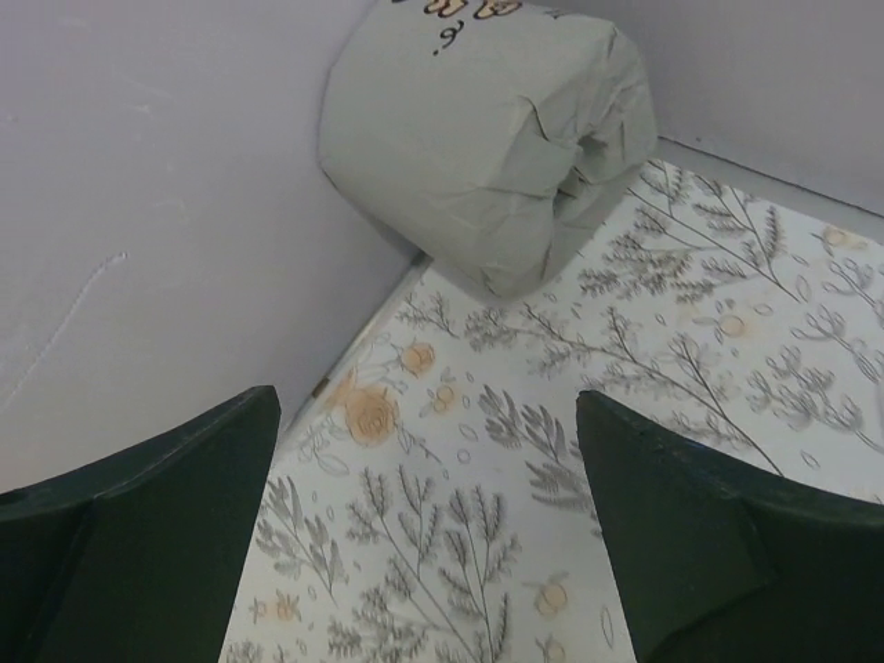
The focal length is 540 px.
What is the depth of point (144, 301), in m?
0.238
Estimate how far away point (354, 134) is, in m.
0.233
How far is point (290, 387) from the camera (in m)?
0.329
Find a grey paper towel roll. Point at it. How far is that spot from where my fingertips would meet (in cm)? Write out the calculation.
Where the fingertips would meet: pixel (426, 402), depth ~ 14.9 cm
Grey paper towel roll: pixel (489, 125), depth ~ 18.8 cm
Ahead = object depth - fingertip depth = 18.8 - 14.9 = 3.9 cm
Right of the fingertips ~ 2.2 cm
Down from the fingertips ~ -9.2 cm
Distance = sqrt(ahead**2 + right**2 + down**2) = sqrt(3.9**2 + 2.2**2 + (-9.2)**2) = 10.2 cm
